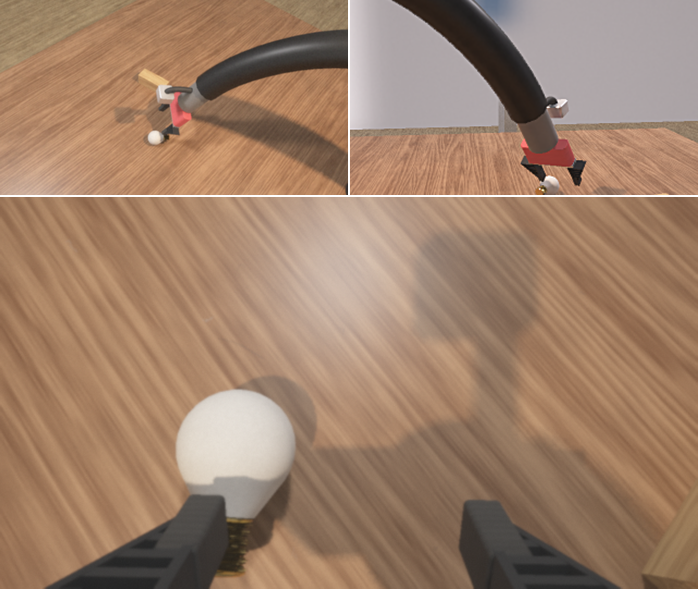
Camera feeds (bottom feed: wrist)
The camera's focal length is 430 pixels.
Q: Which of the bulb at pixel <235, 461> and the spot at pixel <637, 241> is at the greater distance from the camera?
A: the spot at pixel <637, 241>
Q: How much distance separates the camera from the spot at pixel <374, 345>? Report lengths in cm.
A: approximately 17.7 centimeters
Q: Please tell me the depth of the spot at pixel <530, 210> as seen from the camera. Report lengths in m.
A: approximately 0.204 meters
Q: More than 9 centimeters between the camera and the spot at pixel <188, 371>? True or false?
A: true
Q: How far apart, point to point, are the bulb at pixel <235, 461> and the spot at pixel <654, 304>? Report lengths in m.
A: approximately 0.196 meters
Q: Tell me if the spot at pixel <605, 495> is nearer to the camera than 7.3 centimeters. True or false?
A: false
